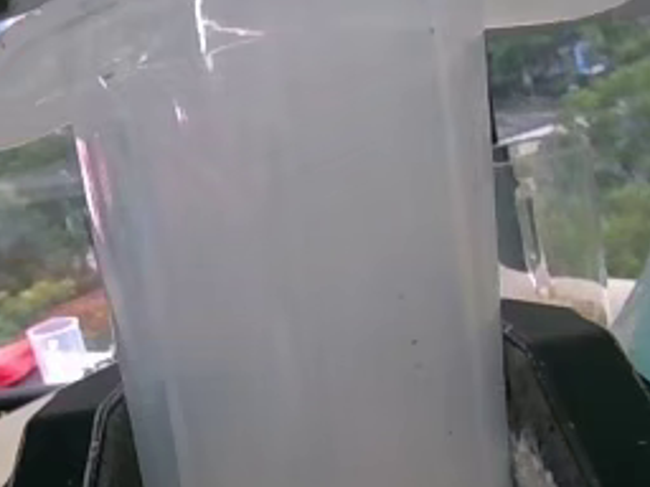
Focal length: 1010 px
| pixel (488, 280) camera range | 8 cm. |
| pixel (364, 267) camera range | 8 cm. |
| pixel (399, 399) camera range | 8 cm. |
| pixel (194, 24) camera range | 7 cm. |
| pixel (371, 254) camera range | 8 cm. |
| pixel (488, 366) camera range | 8 cm. |
